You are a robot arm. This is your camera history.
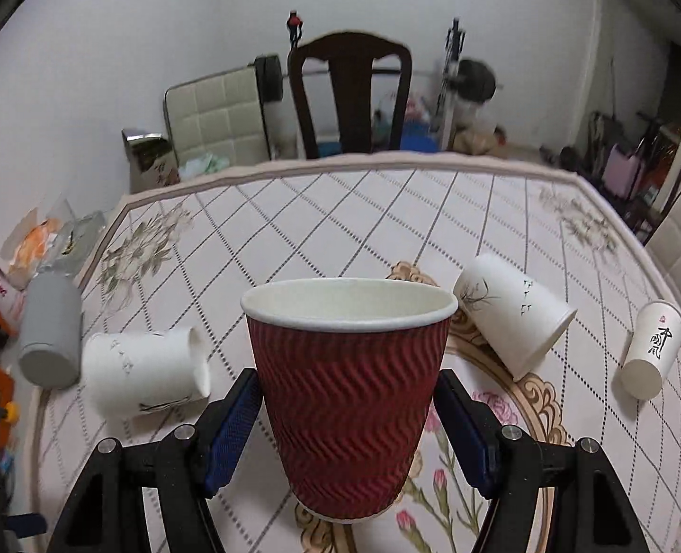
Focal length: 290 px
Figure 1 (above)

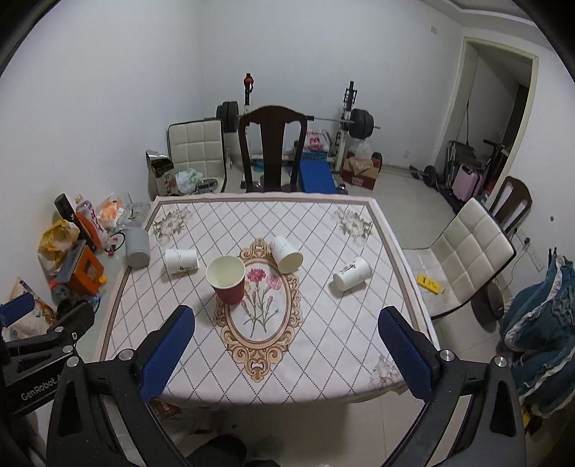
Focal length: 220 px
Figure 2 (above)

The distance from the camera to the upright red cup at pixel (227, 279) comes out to 49.1 centimetres.
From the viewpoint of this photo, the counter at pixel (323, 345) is 47.3 centimetres away.
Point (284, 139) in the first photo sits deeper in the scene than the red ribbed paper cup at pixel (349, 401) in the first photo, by 192.4 centimetres.
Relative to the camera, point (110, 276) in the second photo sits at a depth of 55.0 centimetres.
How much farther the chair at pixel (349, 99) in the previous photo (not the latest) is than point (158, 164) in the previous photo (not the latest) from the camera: 15.2 centimetres.
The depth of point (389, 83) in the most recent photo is 178.0 centimetres.
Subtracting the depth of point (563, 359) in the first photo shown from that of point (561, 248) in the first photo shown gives 9.5 centimetres.
